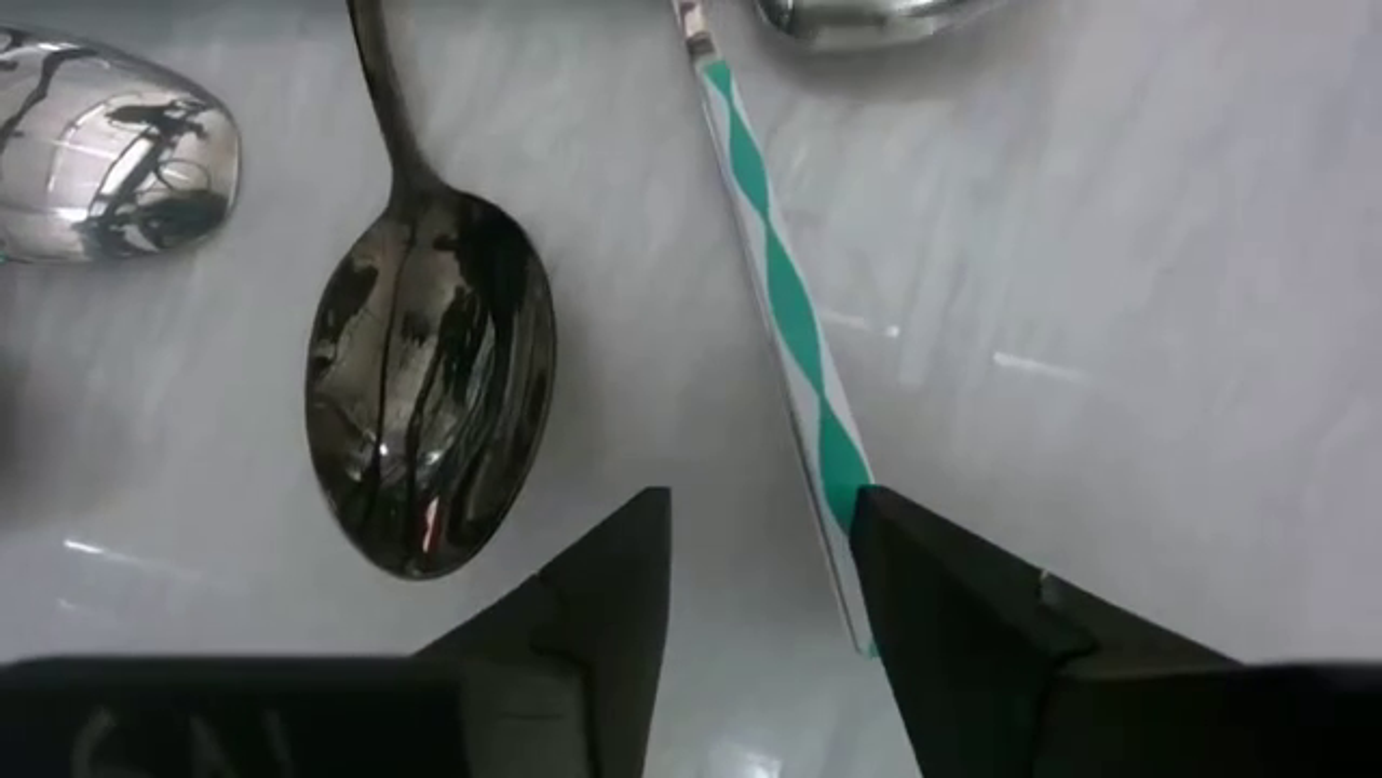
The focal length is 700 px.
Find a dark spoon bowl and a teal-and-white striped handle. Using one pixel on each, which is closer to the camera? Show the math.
Dark spoon bowl: pixel (428, 387), depth ≈ 9.7 cm
Teal-and-white striped handle: pixel (787, 292), depth ≈ 12.0 cm
Depths: 9.7 < 12.0
Closer to the camera: dark spoon bowl
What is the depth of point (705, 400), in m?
0.122
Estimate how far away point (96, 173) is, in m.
0.123
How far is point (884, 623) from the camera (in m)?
0.094
